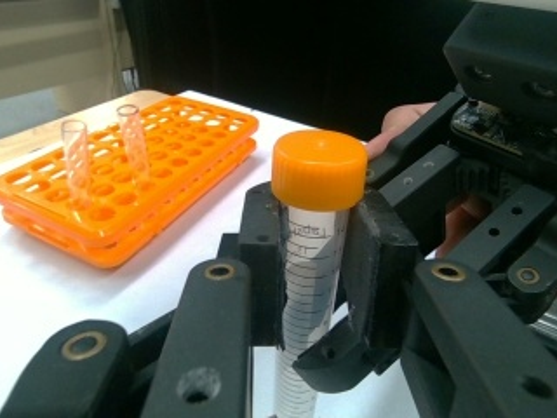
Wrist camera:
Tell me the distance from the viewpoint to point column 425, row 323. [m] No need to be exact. 0.07 m
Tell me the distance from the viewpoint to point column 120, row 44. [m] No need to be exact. 1.65 m
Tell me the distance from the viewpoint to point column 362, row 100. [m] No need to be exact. 1.07 m
